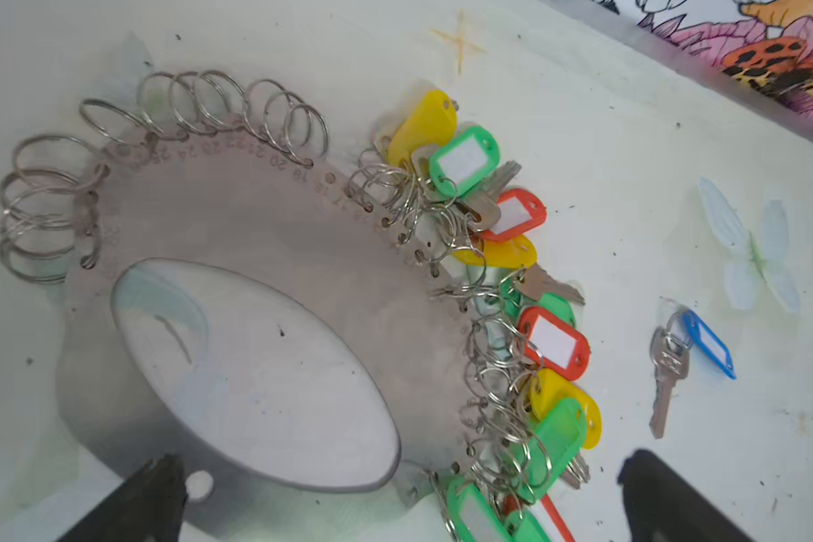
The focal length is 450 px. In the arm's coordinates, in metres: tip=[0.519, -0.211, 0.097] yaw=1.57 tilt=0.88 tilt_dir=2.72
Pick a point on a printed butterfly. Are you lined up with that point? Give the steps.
Printed butterfly: pixel (752, 246)
Spot straight below the gripper: (305, 442)
Gap right in the picture ~ 0.306 m
Gap up in the picture ~ 0.099 m
Picture right, in the arm's axes = (cos(yaw), sin(yaw)) = (cos(1.57), sin(1.57)) = (0.001, 1.000)
Picture up, in the arm's axes = (-sin(yaw), cos(yaw)) = (-1.000, 0.001)
Move = gap right * picture right + gap up * picture up = 0.306 * (0.001, 1.000) + 0.099 * (-1.000, 0.001) = (-0.099, 0.306) m
New position = tip + move = (0.519, -0.211) + (-0.099, 0.306) = (0.420, 0.095) m
Length of the move = sqrt((-0.099)**2 + 0.306**2) = 0.322 m
Lined up (within 0.02 m)? 0.322 >= 0.02, so no
